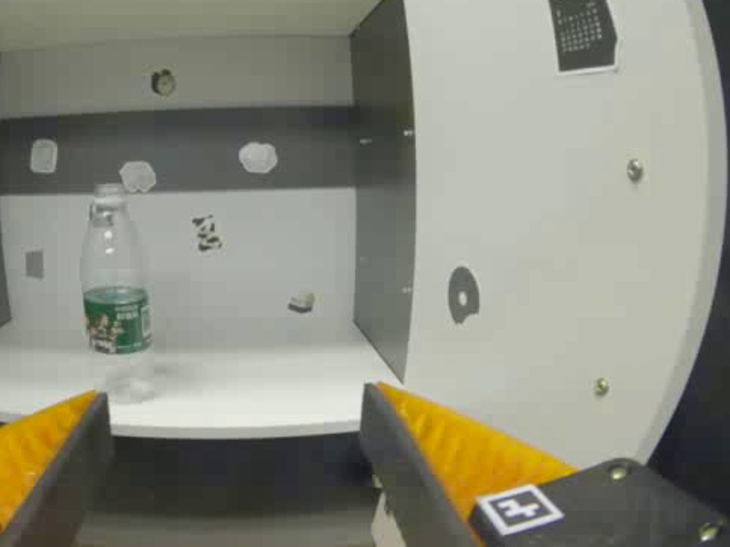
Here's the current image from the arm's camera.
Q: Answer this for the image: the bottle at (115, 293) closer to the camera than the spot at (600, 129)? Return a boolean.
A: False
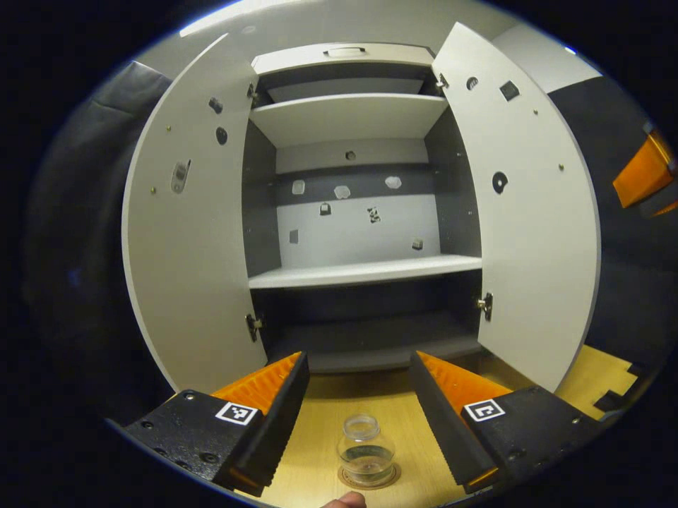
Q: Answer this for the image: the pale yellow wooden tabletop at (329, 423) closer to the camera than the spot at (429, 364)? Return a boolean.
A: False
